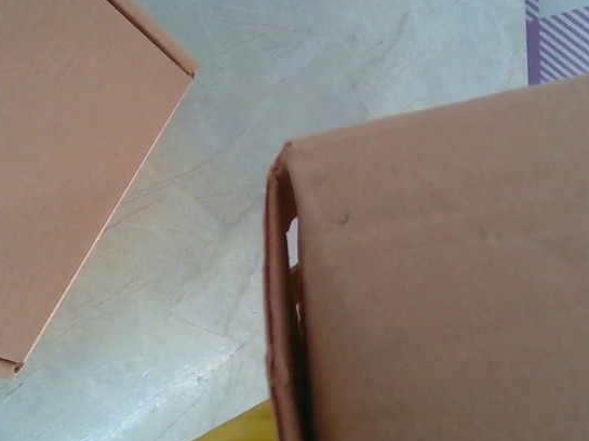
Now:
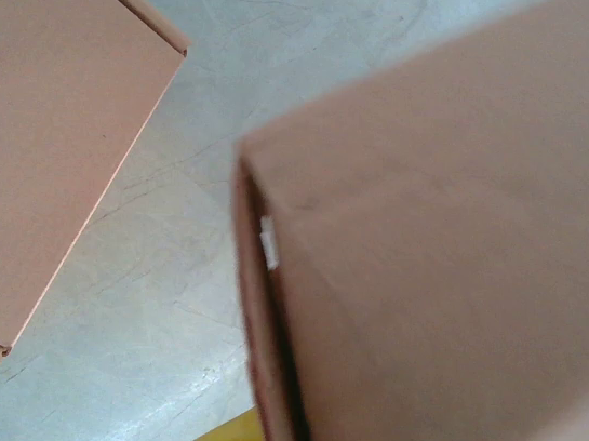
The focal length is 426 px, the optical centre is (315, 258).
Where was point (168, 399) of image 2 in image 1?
[162, 409]
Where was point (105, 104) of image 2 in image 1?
[118, 123]
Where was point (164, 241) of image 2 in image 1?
[161, 254]
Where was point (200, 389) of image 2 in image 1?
[193, 399]
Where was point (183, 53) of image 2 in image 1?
[191, 75]
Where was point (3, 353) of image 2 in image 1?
[15, 369]
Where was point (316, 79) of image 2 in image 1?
[304, 98]
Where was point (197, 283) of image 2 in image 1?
[191, 295]
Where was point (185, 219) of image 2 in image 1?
[181, 233]
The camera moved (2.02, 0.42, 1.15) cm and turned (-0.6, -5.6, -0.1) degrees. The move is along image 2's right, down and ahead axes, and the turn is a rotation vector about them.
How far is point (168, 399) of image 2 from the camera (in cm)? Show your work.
Same point in image 1: (162, 409)
Lens distortion: small
With the camera's turn undone = (162, 409) rotated by (0.6, 5.6, 0.1) degrees = (208, 399)
Shift in x = 208 - 168 = 40 px
Pixels from centre = 208 - 315 = -107 px
Depth = (focal length * move right - pixels from centre * move ahead) / shift = (426 * 2.02 - (-107) * 1.15) / 40 = (860.52 - (-123.05)) / 40 = 983.57 / 40 = 24.6 cm
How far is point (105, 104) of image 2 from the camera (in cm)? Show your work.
Same point in image 1: (118, 123)
Lens distortion: small
With the camera's turn undone = (118, 123) rotated by (0.6, 5.6, 0.1) degrees = (166, 123)
Shift in x = 166 - 105 = 61 px
Pixels from centre = 166 - 315 = -149 px
Depth = (focal length * move right - pixels from centre * move ahead) / shift = (426 * 2.02 - (-149) * 1.15) / 61 = (860.52 - (-171.35)) / 61 = 1031.87 / 61 = 16.9 cm
